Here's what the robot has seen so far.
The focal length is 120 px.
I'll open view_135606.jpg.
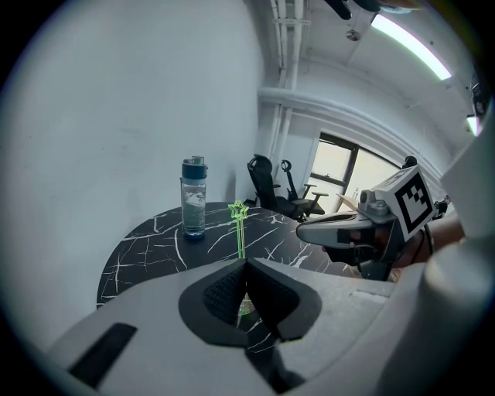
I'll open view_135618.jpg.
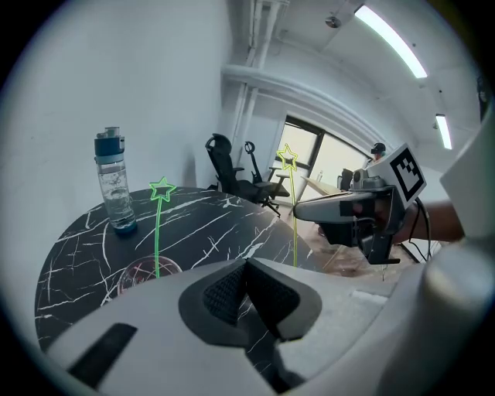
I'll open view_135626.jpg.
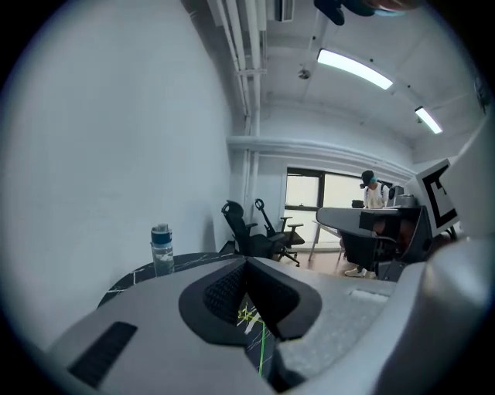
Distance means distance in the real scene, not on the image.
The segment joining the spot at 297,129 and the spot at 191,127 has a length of 2.06 metres.
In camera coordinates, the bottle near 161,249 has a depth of 0.32 metres.
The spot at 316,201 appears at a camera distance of 2.49 metres.
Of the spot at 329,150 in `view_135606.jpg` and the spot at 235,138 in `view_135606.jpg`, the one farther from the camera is the spot at 329,150 in `view_135606.jpg`.
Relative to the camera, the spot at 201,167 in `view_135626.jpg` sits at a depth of 1.18 metres.
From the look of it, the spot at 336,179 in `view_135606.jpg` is 2.11 metres from the camera.
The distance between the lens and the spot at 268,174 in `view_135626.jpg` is 2.31 metres.
